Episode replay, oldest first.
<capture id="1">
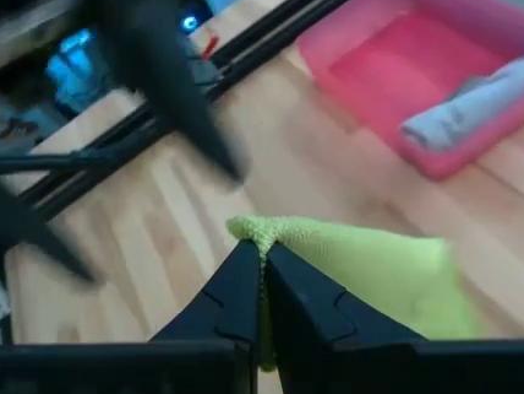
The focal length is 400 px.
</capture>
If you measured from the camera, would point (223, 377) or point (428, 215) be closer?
point (223, 377)
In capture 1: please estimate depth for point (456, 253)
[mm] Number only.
406
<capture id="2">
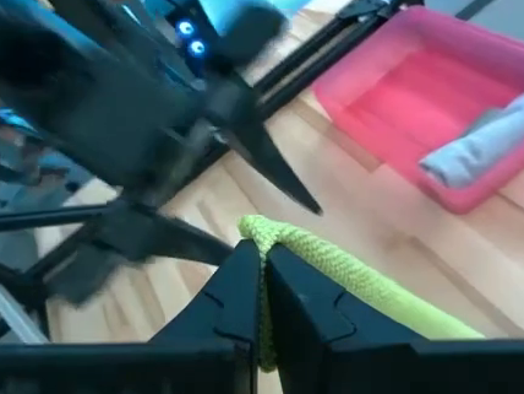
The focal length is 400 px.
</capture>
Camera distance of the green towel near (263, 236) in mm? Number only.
105
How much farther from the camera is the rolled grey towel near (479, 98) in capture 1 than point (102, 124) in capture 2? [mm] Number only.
256
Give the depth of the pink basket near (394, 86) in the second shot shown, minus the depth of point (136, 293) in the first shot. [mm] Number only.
96
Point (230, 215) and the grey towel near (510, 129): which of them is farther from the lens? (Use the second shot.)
point (230, 215)
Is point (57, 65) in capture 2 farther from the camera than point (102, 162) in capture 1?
no
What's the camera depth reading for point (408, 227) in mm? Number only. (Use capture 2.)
471
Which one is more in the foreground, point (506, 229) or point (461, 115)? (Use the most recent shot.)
point (506, 229)
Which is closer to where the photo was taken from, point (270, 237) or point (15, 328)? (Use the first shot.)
point (270, 237)
